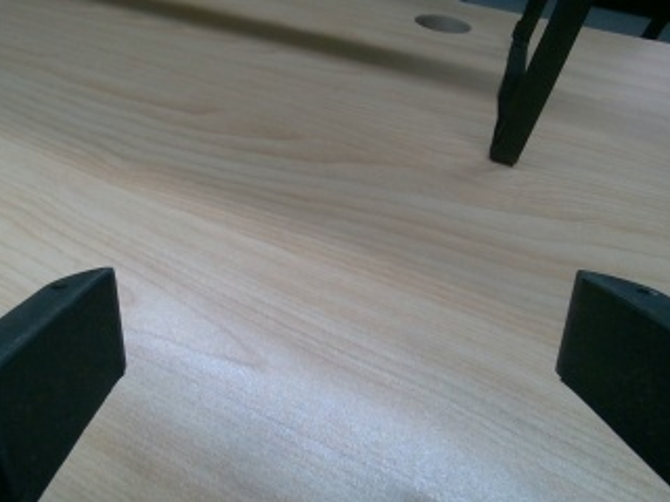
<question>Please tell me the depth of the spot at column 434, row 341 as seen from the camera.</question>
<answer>0.187 m</answer>
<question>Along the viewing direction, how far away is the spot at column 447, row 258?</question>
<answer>0.227 m</answer>
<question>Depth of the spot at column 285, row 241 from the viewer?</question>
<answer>0.217 m</answer>
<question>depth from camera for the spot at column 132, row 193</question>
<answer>0.226 m</answer>
